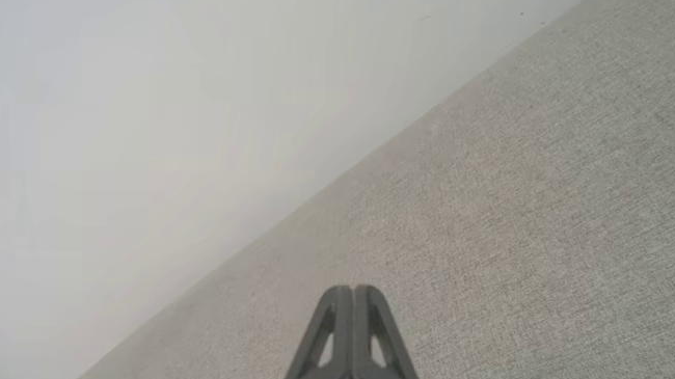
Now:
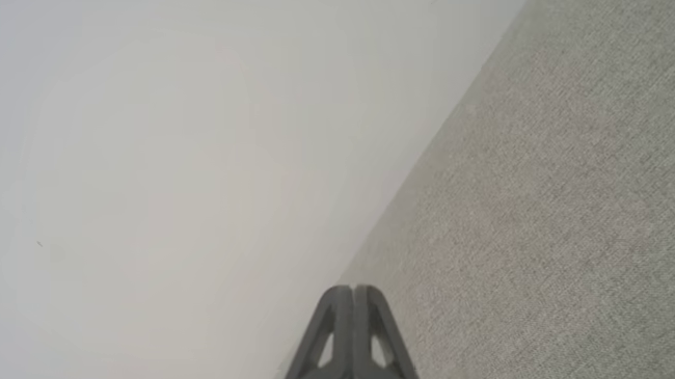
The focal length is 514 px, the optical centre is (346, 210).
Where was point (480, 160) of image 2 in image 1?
[429, 175]
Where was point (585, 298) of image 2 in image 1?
[493, 315]
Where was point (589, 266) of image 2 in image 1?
[504, 290]
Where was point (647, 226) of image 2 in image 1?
[561, 271]
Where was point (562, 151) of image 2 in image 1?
[507, 189]
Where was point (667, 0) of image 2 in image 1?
[630, 96]
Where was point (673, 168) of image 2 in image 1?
[596, 231]
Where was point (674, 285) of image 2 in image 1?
[570, 322]
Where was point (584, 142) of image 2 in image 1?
[527, 188]
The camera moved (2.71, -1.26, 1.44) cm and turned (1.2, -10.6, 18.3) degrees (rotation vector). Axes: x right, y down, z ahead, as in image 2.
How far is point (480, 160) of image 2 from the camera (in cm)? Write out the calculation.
Same point in image 1: (429, 175)
Lens distortion: small
Corrected for the turn = (429, 175) rotated by (-1.2, 10.6, -18.3) degrees = (514, 143)
Disparity in x = 514 - 480 = 34 px
Pixels from centre = 514 - 346 = 168 px
Depth = (focal length * move right - pixels from centre * move ahead) / disparity = (514 * 2.71 - 168 * 1.44) / 34 = (1392.94 - 241.92) / 34 = 1151.02 / 34 = 33.9 cm
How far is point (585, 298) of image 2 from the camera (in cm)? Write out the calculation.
Same point in image 1: (493, 315)
Lens distortion: small
Corrected for the turn = (493, 315) rotated by (-1.2, 10.6, -18.3) degrees = (633, 263)
Disparity in x = 633 - 585 = 48 px
Pixels from centre = 633 - 346 = 287 px
Depth = (focal length * move right - pixels from centre * move ahead) / disparity = (514 * 2.71 - 287 * 1.44) / 48 = (1392.94 - 413.28) / 48 = 979.66 / 48 = 20.4 cm
